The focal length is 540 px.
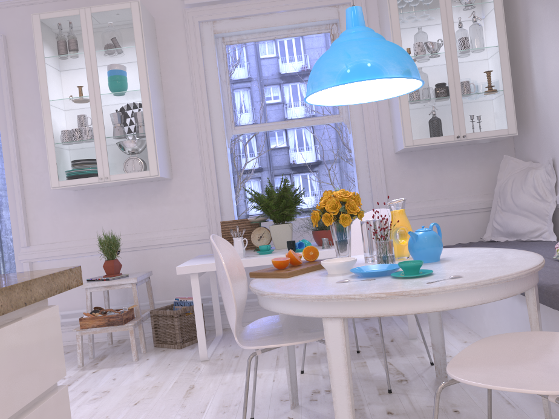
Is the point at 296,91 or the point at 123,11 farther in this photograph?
the point at 296,91

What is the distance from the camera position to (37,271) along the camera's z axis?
46.6 inches

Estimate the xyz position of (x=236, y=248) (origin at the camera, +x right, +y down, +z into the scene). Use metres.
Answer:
(-0.27, 0.25, 3.45)

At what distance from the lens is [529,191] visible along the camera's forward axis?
3753 millimetres

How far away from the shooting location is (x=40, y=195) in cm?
439

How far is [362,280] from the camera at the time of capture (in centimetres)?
189

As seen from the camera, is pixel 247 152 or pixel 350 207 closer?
pixel 350 207

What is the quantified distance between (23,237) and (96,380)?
66.8 inches

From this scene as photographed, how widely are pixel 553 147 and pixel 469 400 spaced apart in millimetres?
2070

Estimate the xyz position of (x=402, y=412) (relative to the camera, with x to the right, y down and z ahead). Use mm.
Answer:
(517, 857, 2264)

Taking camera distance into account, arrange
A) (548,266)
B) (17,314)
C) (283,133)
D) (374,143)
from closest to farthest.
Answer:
(17,314) → (548,266) → (374,143) → (283,133)

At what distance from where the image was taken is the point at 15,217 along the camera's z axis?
445cm

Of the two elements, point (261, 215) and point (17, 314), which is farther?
point (261, 215)

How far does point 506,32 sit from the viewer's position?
3.85 meters

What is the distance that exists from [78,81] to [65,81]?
99mm

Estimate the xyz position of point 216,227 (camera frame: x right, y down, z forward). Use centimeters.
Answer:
(-51, 14, 434)

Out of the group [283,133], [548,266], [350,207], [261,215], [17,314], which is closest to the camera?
[17,314]

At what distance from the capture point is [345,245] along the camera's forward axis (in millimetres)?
2398

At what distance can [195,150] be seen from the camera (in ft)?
14.2

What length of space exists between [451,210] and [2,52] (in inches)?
151

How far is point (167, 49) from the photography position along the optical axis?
14.2 feet

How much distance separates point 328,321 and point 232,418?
967 millimetres

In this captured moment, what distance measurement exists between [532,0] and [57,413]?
3.86m
